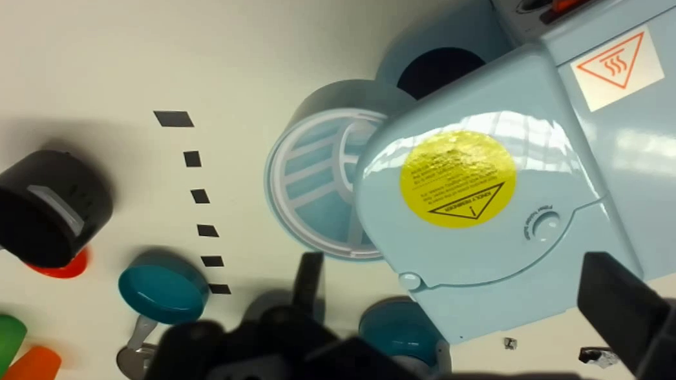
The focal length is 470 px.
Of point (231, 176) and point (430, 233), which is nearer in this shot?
point (430, 233)

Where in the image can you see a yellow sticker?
(458, 179)

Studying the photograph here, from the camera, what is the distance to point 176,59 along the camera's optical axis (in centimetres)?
47.2

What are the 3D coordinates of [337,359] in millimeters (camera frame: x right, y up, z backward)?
(0, -33, -92)

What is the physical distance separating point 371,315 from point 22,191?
40.7 cm

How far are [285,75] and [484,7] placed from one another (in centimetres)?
19.0

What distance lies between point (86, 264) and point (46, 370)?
0.249 m

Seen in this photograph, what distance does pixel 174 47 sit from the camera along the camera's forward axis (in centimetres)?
46.5

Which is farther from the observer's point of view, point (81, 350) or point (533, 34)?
point (81, 350)

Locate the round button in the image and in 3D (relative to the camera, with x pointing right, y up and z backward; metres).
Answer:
(547, 226), at (0.122, -0.022, -0.271)

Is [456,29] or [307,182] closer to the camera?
[307,182]

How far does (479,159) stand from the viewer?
0.844 feet

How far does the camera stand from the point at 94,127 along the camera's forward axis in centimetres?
52.7

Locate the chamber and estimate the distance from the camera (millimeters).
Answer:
(316, 187), 333 millimeters

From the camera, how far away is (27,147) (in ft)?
1.825

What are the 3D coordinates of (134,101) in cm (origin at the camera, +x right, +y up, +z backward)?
(-21.0, 9.1, -50.3)

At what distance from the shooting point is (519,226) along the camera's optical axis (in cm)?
27.5

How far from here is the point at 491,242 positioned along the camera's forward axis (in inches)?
11.21

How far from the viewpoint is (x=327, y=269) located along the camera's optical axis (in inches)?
23.43

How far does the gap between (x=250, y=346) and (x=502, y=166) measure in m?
0.189
